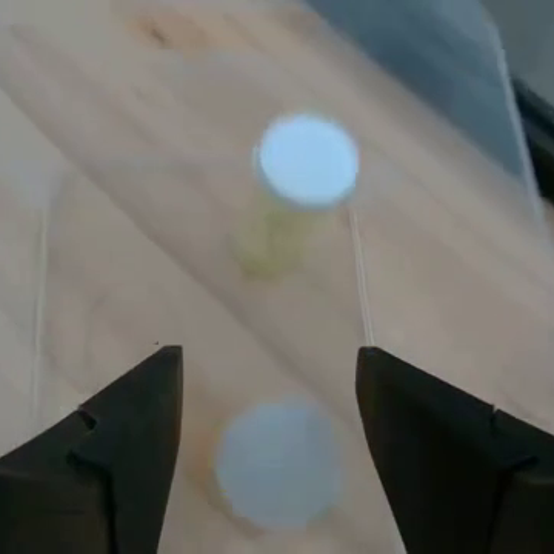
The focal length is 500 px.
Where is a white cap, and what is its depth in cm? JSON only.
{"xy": [305, 154], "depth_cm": 12.6}
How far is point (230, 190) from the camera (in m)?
0.195
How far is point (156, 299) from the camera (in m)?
0.179
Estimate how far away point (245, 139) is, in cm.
20.3
